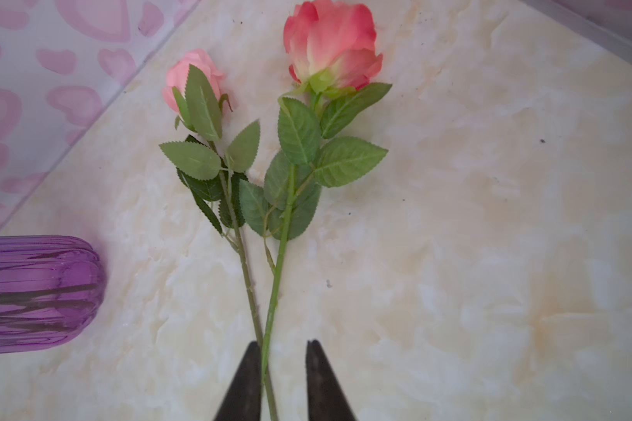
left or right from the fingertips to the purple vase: left
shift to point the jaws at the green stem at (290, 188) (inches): right: 0.3, then up: 0.6
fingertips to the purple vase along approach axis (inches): 3.9
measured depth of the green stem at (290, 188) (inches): 7.3
